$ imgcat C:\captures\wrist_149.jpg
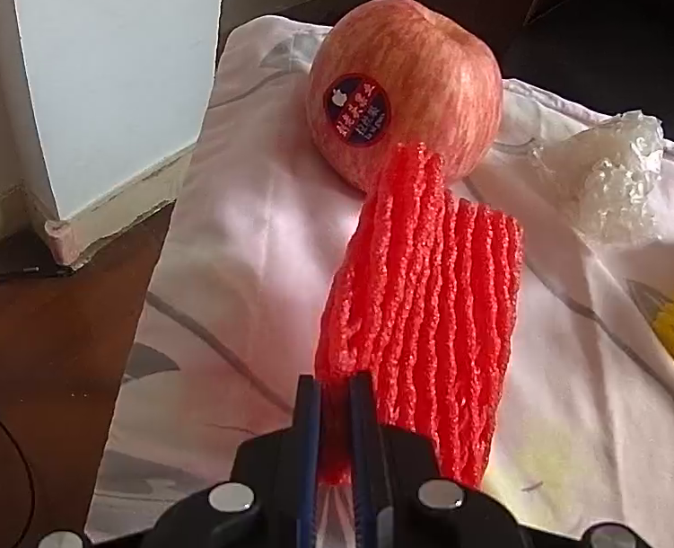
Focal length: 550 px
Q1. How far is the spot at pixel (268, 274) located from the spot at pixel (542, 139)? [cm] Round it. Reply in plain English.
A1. Roughly 17 cm.

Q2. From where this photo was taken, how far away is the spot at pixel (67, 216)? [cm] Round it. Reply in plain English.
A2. About 66 cm.

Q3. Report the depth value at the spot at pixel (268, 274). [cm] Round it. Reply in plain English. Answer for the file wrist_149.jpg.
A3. It's about 19 cm away.

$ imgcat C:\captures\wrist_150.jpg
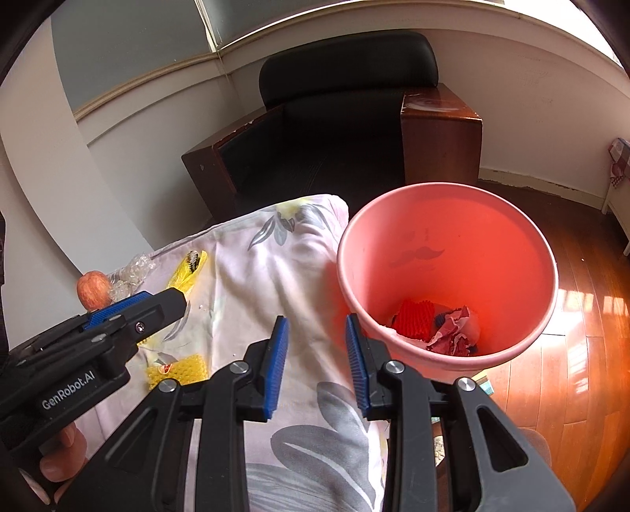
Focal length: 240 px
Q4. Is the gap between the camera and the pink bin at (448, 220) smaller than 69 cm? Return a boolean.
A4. true

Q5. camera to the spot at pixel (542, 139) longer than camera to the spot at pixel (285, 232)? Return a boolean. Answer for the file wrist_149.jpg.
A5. true

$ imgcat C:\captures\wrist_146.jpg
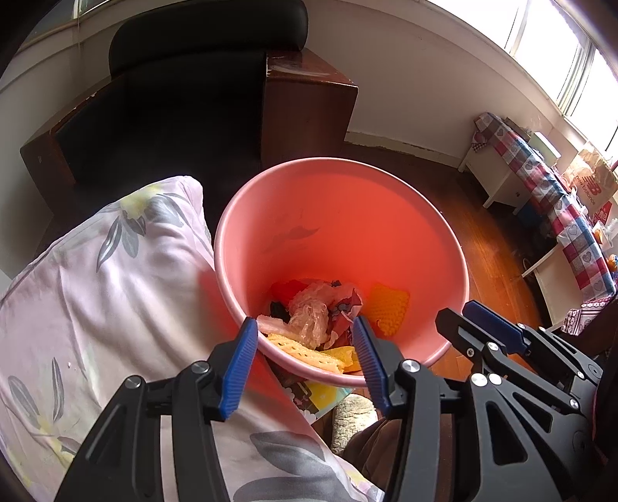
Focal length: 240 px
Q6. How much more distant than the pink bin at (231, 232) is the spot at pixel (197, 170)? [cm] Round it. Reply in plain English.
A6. Estimated 27 cm.

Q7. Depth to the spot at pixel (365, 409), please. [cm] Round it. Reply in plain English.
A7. About 48 cm from the camera.

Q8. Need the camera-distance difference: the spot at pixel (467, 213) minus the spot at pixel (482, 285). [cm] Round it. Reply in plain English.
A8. Depth difference is 28 cm.

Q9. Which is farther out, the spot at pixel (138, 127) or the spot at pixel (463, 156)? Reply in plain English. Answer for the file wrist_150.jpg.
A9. The spot at pixel (138, 127), it's more distant.

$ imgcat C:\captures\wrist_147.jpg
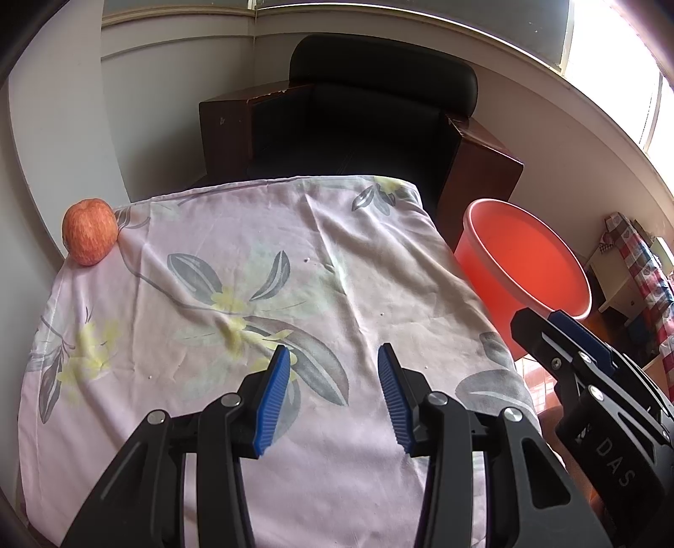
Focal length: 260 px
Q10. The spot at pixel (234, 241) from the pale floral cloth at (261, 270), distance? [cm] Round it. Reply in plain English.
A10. 5 cm

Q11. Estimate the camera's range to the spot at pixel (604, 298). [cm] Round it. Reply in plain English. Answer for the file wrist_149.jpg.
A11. It's 22 cm away.

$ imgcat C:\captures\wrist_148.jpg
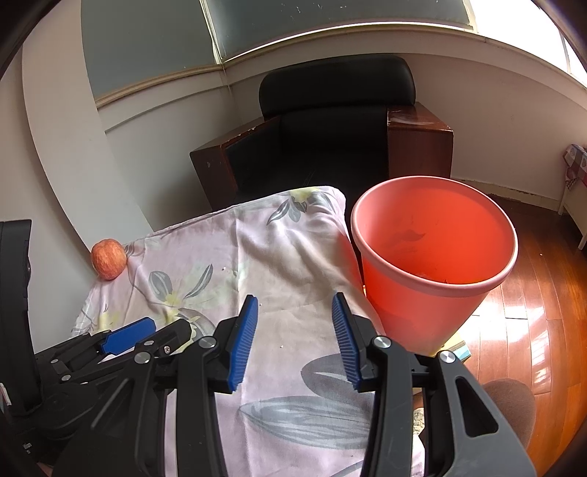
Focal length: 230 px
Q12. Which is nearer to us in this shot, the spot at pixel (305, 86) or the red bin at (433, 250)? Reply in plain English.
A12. The red bin at (433, 250) is closer to the camera.

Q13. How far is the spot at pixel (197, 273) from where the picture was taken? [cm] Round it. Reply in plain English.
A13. Roughly 31 cm from the viewpoint.

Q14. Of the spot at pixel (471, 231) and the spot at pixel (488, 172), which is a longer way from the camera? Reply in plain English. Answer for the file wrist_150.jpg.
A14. The spot at pixel (488, 172), I'd say.

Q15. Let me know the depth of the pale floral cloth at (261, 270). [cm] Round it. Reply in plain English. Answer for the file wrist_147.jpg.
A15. Its depth is about 24 cm.

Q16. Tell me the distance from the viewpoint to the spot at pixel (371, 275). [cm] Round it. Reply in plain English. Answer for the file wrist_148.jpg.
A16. Looks like 23 cm.

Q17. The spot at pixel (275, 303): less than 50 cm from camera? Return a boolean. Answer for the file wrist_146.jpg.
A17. true

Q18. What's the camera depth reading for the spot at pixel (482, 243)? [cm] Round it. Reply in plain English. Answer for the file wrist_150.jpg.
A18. Close to 27 cm.

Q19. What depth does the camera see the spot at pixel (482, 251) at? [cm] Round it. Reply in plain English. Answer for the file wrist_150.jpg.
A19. I'd say 27 cm.

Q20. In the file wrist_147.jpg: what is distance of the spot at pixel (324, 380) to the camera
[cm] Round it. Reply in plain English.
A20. It's roughly 18 cm from the lens.

